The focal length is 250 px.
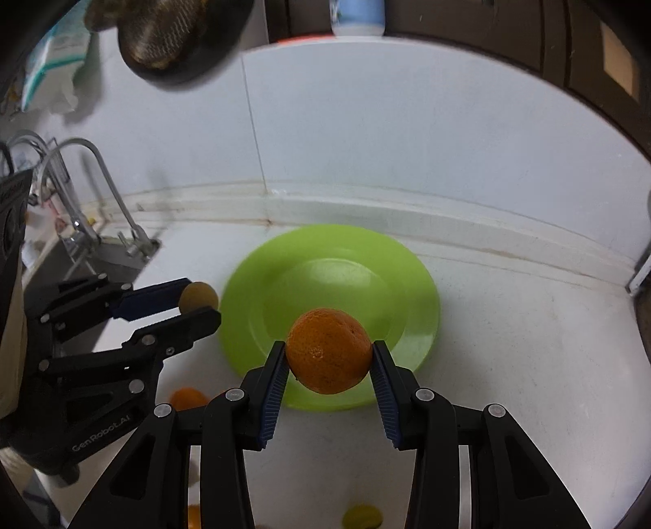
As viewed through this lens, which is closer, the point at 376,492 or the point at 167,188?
the point at 376,492

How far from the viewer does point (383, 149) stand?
249 millimetres

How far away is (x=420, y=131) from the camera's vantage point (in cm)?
22.0

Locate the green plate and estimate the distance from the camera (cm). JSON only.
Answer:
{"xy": [329, 281], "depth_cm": 26.8}

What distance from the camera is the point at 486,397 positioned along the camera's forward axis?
176 millimetres

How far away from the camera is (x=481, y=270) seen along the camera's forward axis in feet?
0.898

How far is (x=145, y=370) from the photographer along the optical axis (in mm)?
85

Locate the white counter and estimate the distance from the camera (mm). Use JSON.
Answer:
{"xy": [529, 346], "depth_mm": 200}

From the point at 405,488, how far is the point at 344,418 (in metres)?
0.080

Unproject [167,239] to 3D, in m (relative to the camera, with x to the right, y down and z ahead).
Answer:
(-0.272, -0.068, 0.356)

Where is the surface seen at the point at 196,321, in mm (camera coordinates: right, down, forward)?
(-72, 23, 122)

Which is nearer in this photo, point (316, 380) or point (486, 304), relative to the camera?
point (316, 380)

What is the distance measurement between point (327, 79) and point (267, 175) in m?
0.152

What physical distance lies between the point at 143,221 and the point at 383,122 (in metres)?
0.478

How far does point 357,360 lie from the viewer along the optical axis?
10.2cm

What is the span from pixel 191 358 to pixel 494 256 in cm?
38.9

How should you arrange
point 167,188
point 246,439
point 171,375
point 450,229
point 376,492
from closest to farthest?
point 246,439 < point 376,492 < point 171,375 < point 450,229 < point 167,188

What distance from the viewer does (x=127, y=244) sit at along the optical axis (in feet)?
0.993

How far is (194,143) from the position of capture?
0.283 meters
